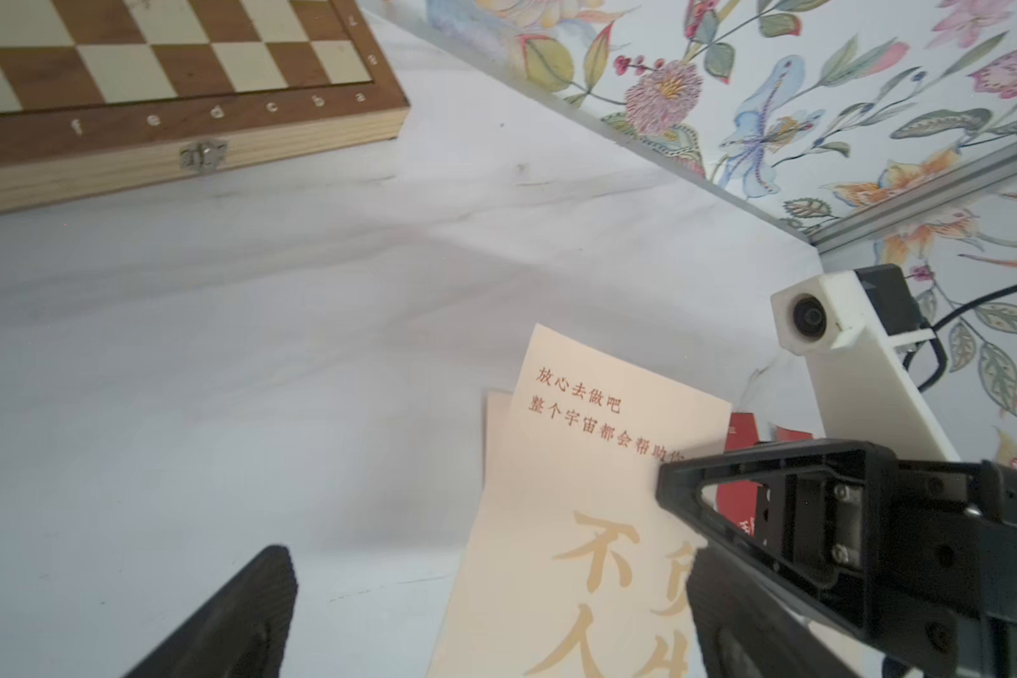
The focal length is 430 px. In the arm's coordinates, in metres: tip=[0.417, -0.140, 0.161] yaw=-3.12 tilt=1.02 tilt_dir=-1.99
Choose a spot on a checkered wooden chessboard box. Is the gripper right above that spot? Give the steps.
Checkered wooden chessboard box: pixel (72, 64)
Going straight down, the gripper lands at: (336, 552)
Error right in the image ≈ -0.137 m
Error up in the image ≈ 0.171 m
Image right, in the arm's axes = (cos(yaw), sin(yaw)) = (cos(-3.12), sin(-3.12)) = (-1.000, -0.022)
Image up, in the arm's axes = (-sin(yaw), cos(yaw)) = (0.022, -1.000)
Move = error right × image right + error up × image up = -0.137 × (-1.000, -0.022) + 0.171 × (0.022, -1.000) = (0.141, -0.168) m
Target = tip + move = (0.417, -0.140) + (0.141, -0.168) = (0.558, -0.308) m
Length of the move = √(0.141² + (-0.168)²) = 0.219 m
Lined up (within 0.02 m)? 0.219 ≥ 0.02, so no
